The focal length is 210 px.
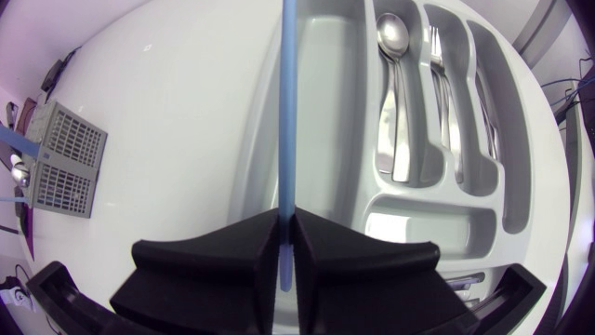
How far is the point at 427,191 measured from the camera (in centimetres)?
12.1

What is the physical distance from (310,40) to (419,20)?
0.14 meters

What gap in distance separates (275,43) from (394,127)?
132 millimetres

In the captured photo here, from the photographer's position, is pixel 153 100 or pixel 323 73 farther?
pixel 153 100

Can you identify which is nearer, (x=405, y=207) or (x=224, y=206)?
(x=405, y=207)

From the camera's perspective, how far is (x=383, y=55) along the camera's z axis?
0.663 ft

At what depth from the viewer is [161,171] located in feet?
0.68

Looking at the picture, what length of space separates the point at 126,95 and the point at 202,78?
0.16m

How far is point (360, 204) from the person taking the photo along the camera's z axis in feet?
0.42

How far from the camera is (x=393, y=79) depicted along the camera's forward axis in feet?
0.63

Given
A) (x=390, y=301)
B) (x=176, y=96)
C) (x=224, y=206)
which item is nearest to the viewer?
(x=390, y=301)

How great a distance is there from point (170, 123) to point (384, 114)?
0.24 m

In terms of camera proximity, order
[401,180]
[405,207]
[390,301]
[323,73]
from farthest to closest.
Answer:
[323,73], [401,180], [405,207], [390,301]

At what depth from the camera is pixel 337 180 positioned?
0.577 feet

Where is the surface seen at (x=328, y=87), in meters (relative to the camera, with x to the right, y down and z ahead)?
(0.041, -0.071, 0.206)

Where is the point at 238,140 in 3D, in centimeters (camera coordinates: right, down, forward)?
(-5.0, -1.6, 20.3)

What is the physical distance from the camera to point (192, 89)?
23.4 cm

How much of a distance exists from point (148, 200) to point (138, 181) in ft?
0.10

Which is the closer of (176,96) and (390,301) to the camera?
(390,301)

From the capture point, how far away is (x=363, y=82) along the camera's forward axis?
0.15 meters

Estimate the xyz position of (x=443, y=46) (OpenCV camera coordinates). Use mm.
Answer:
(202, -144, 192)

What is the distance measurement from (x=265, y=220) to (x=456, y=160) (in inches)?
7.59

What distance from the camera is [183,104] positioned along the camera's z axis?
0.753 ft
